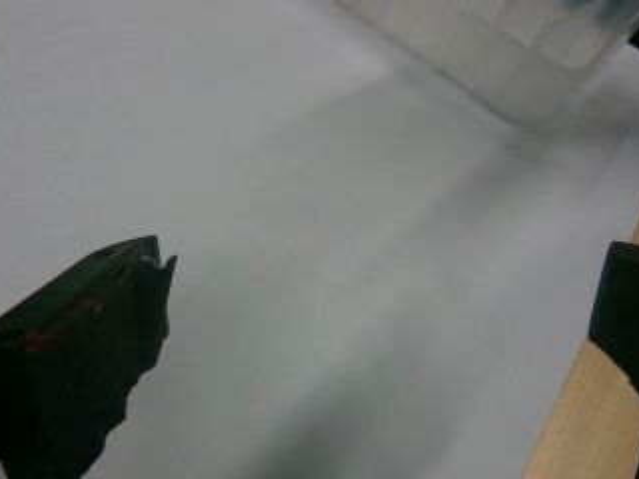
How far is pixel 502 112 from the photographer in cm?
29.8

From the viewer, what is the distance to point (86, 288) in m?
0.070

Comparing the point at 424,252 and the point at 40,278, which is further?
the point at 424,252

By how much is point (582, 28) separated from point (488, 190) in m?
0.106

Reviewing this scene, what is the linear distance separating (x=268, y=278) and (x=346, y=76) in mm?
168

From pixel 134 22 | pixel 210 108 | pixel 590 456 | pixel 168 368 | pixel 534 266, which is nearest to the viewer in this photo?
pixel 168 368

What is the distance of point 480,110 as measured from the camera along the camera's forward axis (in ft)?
0.990

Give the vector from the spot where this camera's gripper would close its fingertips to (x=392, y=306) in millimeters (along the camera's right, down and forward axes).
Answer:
(18, 22, 78)

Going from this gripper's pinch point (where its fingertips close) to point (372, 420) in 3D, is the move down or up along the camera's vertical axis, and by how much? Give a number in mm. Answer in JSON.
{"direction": "down", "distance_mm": 60}

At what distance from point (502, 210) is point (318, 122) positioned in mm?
118

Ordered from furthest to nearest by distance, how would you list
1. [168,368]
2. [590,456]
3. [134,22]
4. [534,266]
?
[134,22] → [534,266] → [590,456] → [168,368]

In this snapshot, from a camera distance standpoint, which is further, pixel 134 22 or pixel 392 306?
pixel 134 22

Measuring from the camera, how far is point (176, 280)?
6.98 inches

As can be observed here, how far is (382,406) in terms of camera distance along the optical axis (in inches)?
6.44

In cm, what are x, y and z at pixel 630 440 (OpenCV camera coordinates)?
(14.2, 9.2, 19.1)

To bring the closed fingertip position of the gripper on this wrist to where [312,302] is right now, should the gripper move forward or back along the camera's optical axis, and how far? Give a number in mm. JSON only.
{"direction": "forward", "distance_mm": 71}

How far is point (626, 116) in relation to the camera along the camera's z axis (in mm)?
345

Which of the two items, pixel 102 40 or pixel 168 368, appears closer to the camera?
pixel 168 368

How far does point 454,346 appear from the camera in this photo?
18.5cm

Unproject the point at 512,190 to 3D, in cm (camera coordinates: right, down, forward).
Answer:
(11.7, -3.0, 25.7)

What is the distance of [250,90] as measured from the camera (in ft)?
0.855

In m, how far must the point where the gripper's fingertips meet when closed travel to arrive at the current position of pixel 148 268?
0.056

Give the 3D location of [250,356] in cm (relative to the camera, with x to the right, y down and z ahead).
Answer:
(-2.6, 4.4, 16.5)

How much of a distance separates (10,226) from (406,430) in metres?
0.174

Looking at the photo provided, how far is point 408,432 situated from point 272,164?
14.2cm

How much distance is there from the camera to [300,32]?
312 millimetres

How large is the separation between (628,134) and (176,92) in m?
0.332
